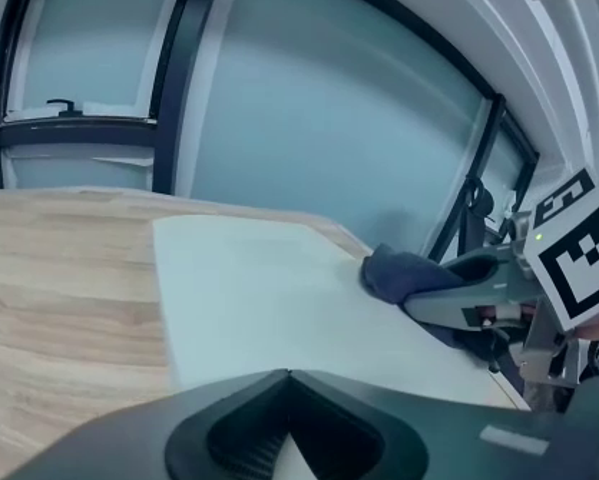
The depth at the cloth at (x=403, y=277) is 19.6cm.
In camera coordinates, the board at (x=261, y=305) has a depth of 15.3cm.
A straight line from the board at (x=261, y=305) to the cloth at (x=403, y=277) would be 13.6cm long.
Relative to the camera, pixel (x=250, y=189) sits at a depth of 96.1cm.
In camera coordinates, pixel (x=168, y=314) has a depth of 12.6cm.
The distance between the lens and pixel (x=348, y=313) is 17.9cm.
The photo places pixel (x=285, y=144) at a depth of 91.9cm.
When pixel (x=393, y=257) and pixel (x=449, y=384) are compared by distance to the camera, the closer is pixel (x=449, y=384).
